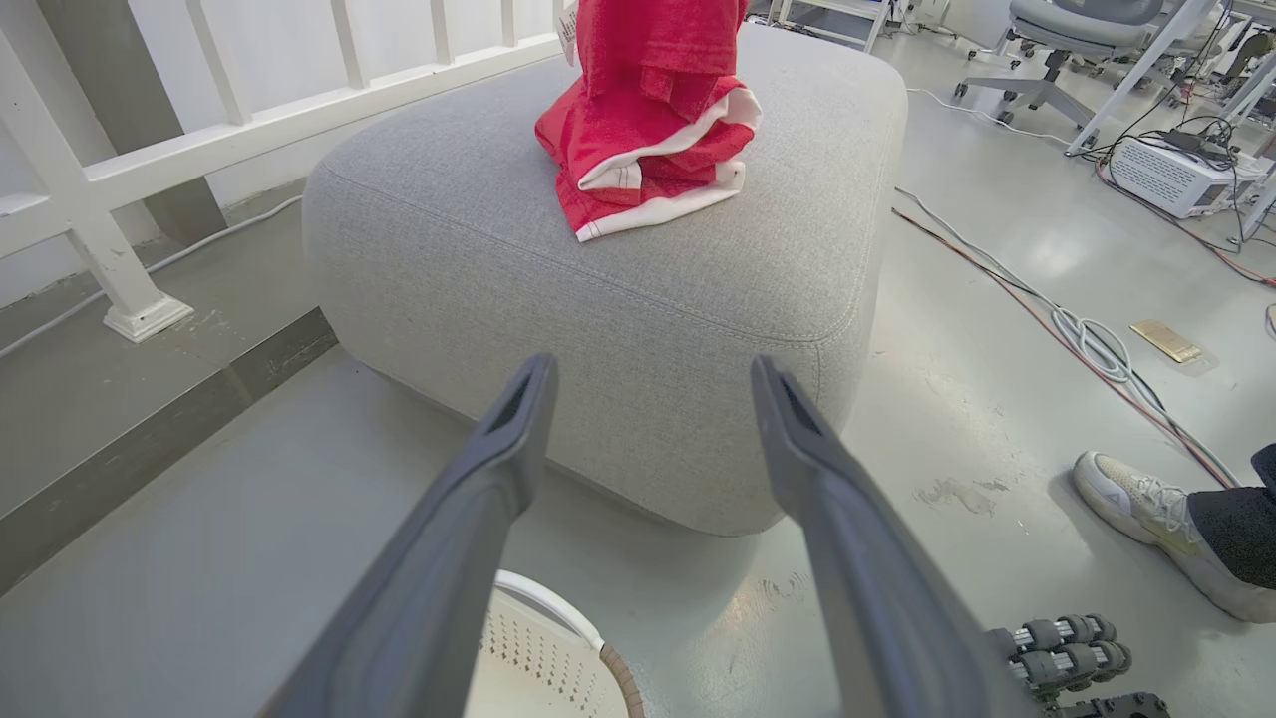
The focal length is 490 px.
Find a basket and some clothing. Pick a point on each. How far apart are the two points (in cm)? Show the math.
Basket: pixel (559, 648), depth: about 37.8 cm
Clothing: pixel (648, 131), depth: about 36.2 cm
Offset across the image: about 40.6 cm
Depth offset = 37.8 - 36.2 = 1.6 cm
Total distance = sqrt(offset across the image^2 + depth offset^2) = sqrt(40.6^2 + 1.6^2) = 40.6 cm
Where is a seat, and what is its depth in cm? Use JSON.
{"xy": [617, 300], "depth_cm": 36.0}
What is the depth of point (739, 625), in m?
0.502
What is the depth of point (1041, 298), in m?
1.059
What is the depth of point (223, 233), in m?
0.725
